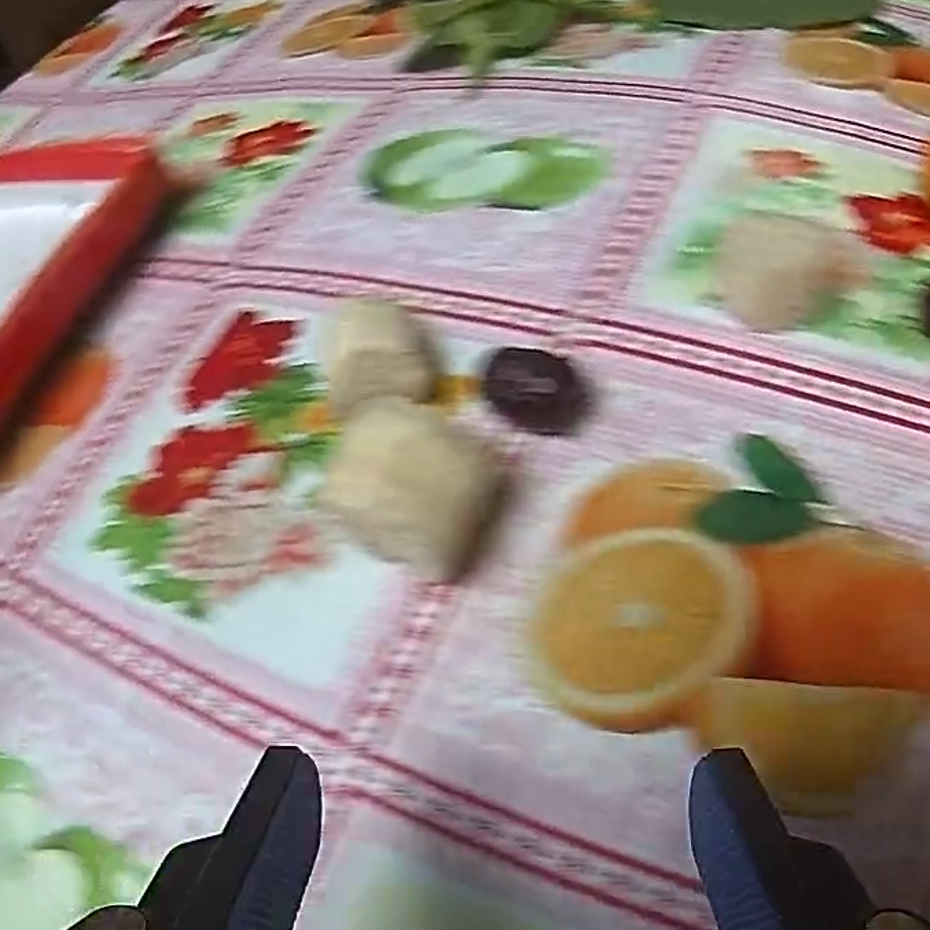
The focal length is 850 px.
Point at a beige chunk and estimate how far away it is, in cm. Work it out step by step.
Location: (414, 484)
Opposite edges: (335, 448), (485, 523)
Size in the image = √((485 − 335)² + (523 − 448)²) = 168 px
True size ≈ 3.4 cm
Distance from the camera = focal length × true size / size in the image = 850 × 3.4 / 168 = 17.2 cm
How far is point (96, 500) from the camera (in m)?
0.22
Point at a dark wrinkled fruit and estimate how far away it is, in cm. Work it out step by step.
Location: (528, 385)
Opposite edges: (484, 372), (586, 406)
Size in the image = √((586 − 484)² + (406 − 372)²) = 108 px
True size ≈ 2.5 cm
Distance from the camera = focal length × true size / size in the image = 850 × 2.5 / 108 = 19.7 cm
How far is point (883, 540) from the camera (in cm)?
16.8
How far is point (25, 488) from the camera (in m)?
0.23
